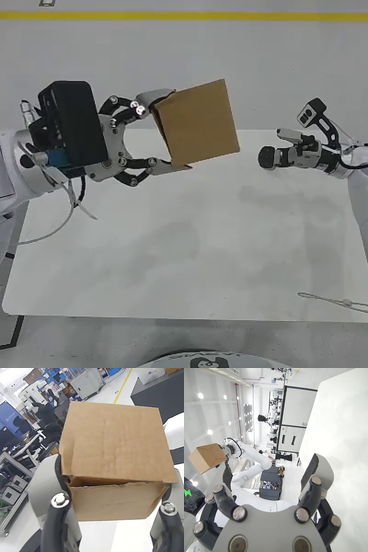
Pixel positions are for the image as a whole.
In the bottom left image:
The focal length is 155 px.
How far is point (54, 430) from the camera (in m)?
3.763
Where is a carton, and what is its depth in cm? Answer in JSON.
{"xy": [116, 464], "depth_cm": 10.6}
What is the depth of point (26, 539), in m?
2.204
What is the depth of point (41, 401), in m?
4.247
